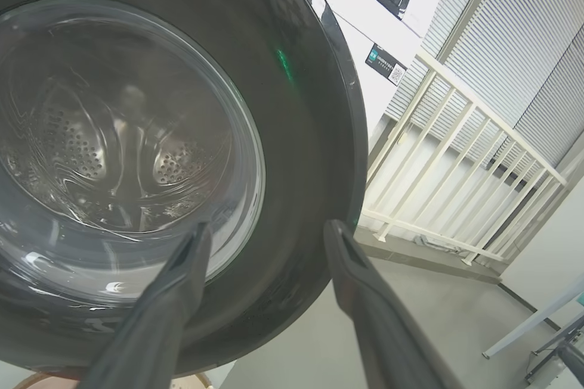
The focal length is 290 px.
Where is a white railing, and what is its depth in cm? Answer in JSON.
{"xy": [470, 214], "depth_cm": 194.1}
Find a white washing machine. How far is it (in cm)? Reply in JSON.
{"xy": [382, 5], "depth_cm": 34.2}
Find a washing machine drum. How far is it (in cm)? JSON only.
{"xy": [125, 107], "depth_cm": 32.1}
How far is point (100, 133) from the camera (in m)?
0.330
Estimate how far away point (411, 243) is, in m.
1.960
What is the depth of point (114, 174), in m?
0.352
